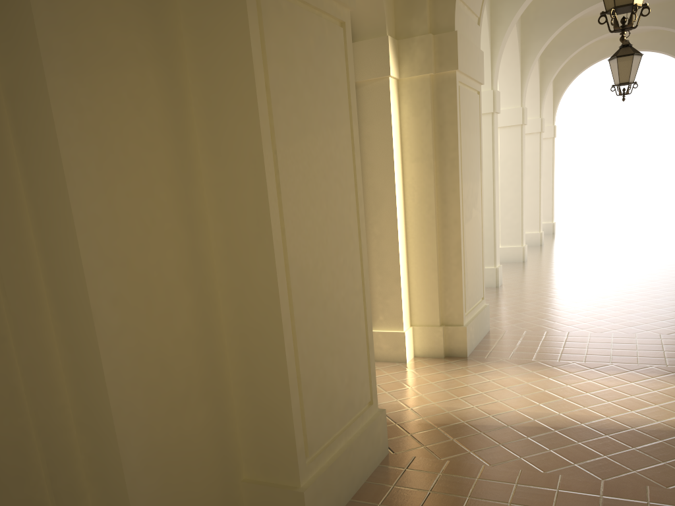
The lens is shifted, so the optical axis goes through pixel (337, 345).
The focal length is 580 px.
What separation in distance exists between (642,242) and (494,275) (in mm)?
8208

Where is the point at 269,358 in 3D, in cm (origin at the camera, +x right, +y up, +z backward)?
(-43, -8, -366)

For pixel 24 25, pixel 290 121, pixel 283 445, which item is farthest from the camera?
pixel 283 445

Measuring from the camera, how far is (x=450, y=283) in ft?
25.1

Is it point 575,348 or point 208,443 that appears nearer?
point 208,443

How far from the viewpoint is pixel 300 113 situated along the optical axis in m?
3.65

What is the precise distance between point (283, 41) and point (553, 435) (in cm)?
391

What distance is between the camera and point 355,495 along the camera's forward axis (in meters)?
4.50

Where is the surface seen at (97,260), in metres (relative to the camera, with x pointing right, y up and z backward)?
(-1.18, 0.41, -2.83)

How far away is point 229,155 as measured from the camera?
3.39m

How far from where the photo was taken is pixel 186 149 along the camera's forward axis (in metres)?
3.37

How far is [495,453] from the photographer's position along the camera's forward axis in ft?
16.3

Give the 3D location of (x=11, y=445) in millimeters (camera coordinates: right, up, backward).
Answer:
(-1594, -492, -2823)

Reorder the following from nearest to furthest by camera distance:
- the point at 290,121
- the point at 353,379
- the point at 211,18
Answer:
the point at 211,18
the point at 290,121
the point at 353,379

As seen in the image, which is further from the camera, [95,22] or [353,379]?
[353,379]

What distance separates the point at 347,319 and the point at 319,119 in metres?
1.43

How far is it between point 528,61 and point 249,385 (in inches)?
556

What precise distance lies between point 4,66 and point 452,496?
3.81m

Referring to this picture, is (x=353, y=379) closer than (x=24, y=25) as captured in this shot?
No

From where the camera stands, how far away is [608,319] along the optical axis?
9.08m

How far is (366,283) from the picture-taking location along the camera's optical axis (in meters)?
4.71

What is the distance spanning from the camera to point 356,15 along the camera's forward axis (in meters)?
6.81

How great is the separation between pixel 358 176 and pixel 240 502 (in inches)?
102
